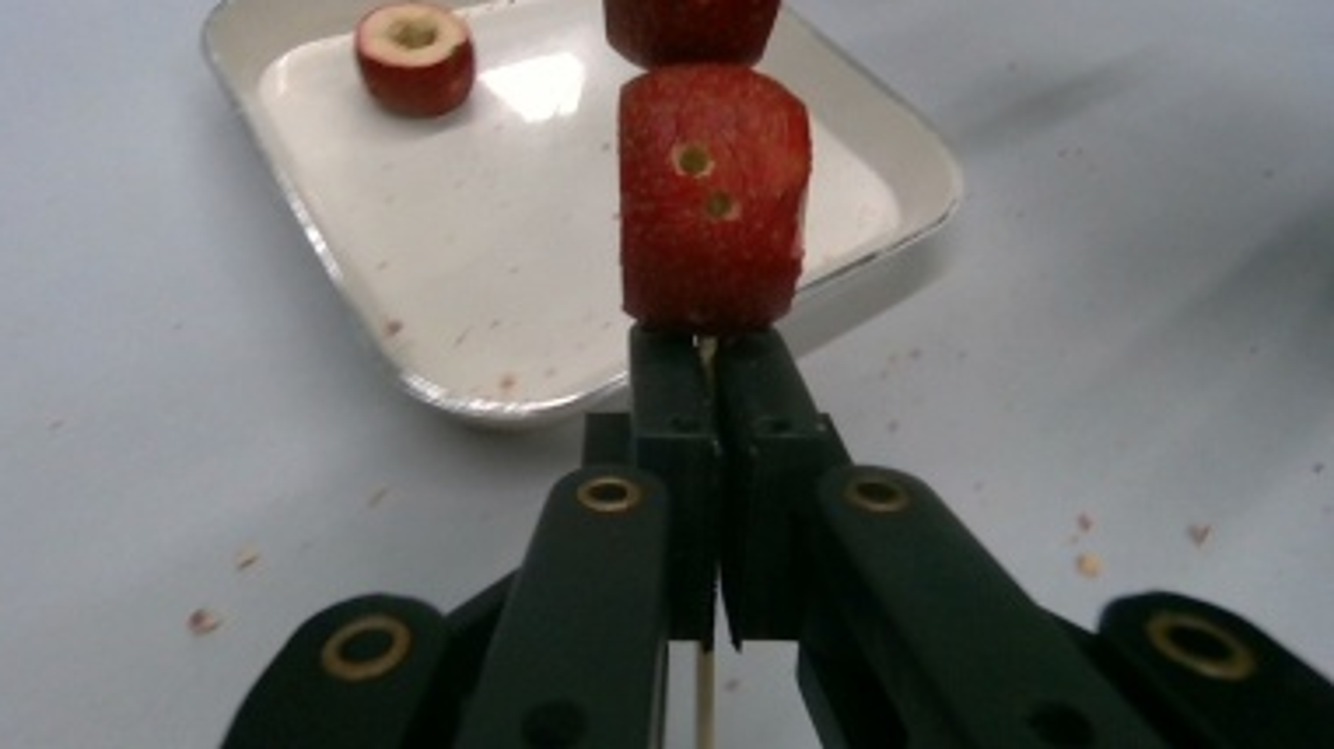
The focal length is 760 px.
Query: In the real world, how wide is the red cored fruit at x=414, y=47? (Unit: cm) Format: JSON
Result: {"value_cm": 2.7}
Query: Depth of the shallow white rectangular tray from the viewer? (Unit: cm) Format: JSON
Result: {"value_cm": 17.6}
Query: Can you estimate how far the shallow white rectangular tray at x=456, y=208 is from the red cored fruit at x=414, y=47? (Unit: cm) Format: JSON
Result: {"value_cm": 4.9}
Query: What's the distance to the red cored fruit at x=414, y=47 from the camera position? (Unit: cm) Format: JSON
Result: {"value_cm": 19.3}
